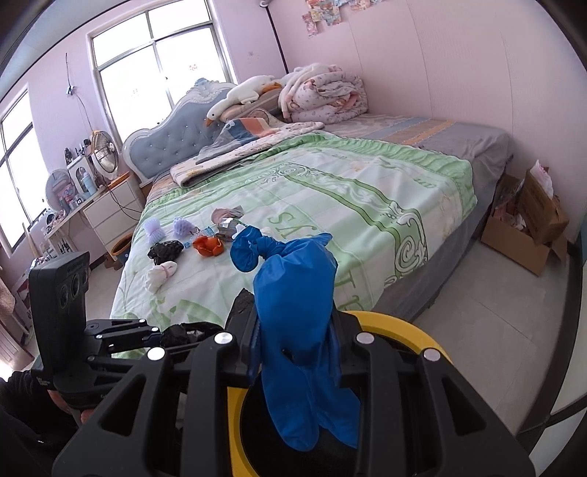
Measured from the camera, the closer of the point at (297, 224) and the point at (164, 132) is the point at (297, 224).
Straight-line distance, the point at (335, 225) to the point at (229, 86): 2.30 m.
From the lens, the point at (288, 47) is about 1.92 m away.
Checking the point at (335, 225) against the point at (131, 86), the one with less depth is the point at (335, 225).
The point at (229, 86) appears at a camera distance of 1.92 m.
